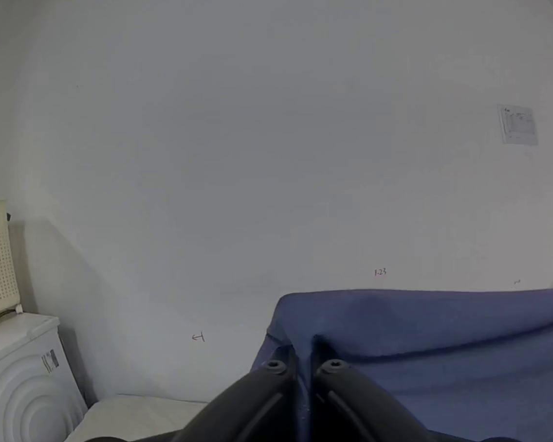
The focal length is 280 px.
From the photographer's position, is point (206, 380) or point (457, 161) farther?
point (206, 380)

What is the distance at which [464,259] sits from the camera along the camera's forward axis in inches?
32.28

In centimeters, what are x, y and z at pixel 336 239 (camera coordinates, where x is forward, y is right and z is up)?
(85.6, 18.9, -6.0)

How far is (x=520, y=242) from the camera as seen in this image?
793mm

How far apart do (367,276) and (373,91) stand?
616 millimetres

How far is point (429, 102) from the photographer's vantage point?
802 millimetres

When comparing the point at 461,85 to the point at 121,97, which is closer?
the point at 461,85

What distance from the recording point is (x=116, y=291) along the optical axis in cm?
93.5

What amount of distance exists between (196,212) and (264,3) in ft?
2.67

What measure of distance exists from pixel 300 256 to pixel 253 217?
191mm

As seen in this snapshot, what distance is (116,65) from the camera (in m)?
0.89

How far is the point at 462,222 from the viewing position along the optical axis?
2.675 ft

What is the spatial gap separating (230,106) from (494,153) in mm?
963

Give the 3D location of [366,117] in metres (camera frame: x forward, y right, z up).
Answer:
(0.826, 0.286, 0.337)

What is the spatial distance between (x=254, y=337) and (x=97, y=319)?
0.67 meters

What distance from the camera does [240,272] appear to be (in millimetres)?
888

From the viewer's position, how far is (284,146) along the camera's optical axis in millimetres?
855

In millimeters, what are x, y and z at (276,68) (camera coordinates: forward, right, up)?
(843, -8, 513)

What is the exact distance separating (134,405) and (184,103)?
1.11 m

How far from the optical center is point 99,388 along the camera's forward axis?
97.6 centimetres
